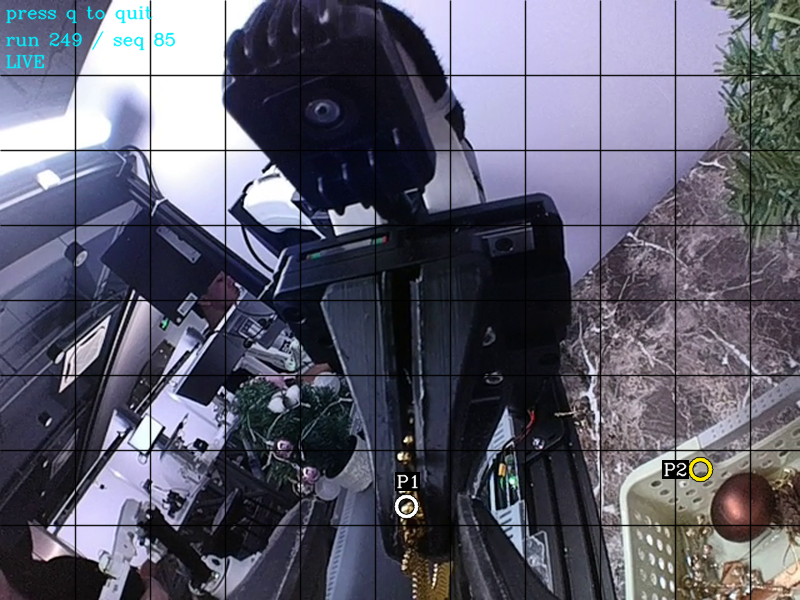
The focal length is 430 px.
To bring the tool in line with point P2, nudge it right.
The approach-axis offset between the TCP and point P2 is 8.7 cm.
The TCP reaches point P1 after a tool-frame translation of 0.4 cm to the right, 0.4 cm up and 0.1 cm forward.
